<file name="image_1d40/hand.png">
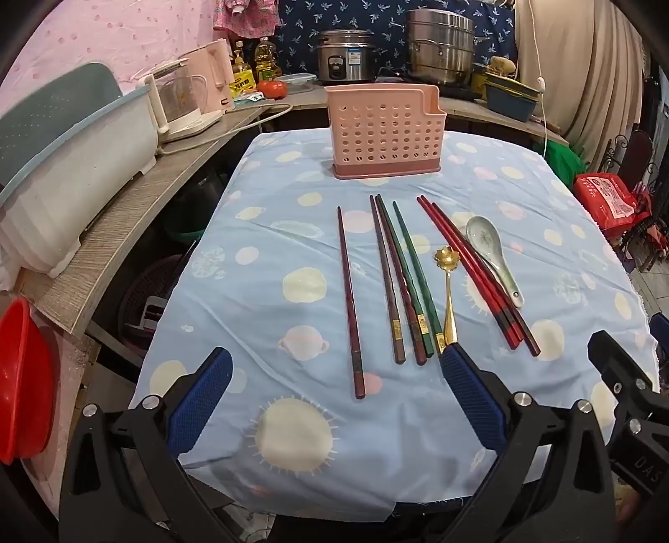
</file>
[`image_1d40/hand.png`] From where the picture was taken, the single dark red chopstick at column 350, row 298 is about 24 cm away.
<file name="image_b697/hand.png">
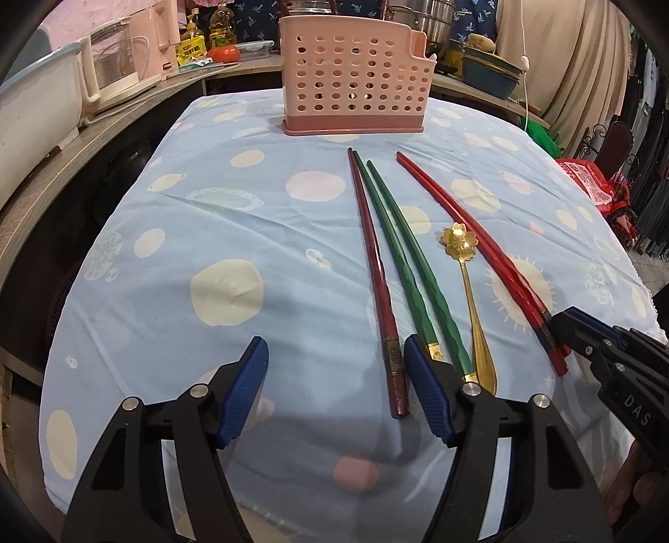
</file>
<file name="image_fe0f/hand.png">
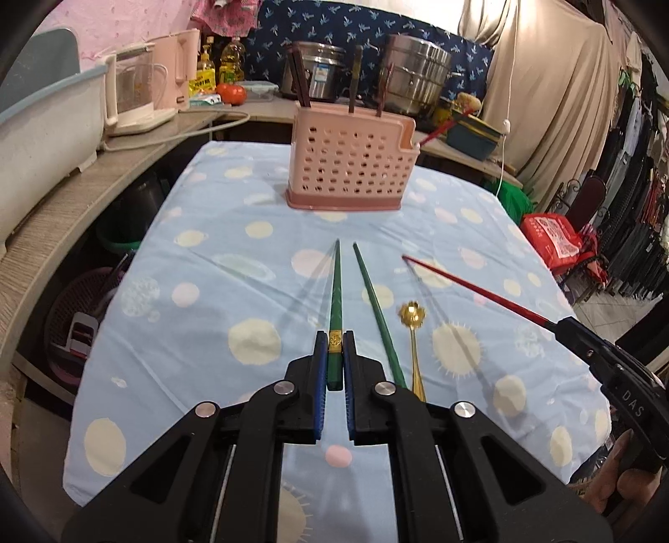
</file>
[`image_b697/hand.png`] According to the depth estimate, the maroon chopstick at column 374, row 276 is 15 cm from the camera.
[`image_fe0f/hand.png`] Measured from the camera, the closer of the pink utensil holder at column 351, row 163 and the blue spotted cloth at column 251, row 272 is the blue spotted cloth.
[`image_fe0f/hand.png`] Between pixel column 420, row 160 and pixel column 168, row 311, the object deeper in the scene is pixel column 420, row 160.
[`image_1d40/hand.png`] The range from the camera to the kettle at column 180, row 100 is 45 cm.
